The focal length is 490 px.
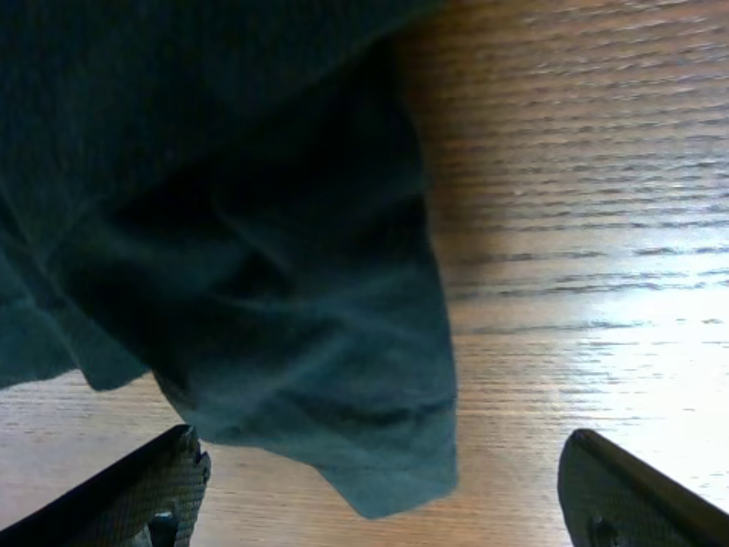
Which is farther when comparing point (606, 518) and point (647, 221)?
point (647, 221)

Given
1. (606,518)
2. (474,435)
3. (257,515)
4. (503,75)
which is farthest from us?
(257,515)

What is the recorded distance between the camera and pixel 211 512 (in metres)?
0.184

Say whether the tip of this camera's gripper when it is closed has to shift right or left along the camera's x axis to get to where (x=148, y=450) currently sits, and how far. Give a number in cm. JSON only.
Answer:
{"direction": "left", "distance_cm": 3.8}

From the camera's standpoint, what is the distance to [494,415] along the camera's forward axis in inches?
5.42

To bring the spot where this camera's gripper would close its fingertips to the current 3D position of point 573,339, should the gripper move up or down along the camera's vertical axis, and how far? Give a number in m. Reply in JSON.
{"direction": "up", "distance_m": 0.018}

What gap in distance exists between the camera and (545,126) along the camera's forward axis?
100 mm

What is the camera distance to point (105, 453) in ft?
0.586

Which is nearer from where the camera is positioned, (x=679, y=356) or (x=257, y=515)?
(x=679, y=356)

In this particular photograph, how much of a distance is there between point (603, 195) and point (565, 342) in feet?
0.128

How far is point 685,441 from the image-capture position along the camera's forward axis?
129 mm

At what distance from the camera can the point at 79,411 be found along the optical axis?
0.171 metres

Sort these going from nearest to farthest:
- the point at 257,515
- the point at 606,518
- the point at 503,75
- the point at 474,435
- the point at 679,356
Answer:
the point at 606,518, the point at 503,75, the point at 679,356, the point at 474,435, the point at 257,515

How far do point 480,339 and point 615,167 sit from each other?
0.171ft

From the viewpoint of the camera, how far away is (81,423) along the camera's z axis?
0.569ft

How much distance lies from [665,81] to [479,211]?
0.044 meters

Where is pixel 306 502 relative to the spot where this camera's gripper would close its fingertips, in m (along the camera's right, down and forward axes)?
(-0.023, 0.045, 0.076)

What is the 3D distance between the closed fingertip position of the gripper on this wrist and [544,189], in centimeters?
6.5

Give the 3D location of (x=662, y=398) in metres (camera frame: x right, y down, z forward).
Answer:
(0.078, 0.033, 0.125)

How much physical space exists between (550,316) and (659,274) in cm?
2.6

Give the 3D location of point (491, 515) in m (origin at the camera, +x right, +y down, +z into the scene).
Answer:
(0.041, 0.078, 0.157)

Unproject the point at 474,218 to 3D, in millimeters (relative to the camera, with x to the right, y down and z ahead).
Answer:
(25, -13, 112)

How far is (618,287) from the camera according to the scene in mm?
113

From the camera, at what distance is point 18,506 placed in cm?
20.6

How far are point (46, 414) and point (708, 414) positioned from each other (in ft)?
0.680

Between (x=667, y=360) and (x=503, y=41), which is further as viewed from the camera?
(x=667, y=360)

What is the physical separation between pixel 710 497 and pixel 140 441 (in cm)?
18.0
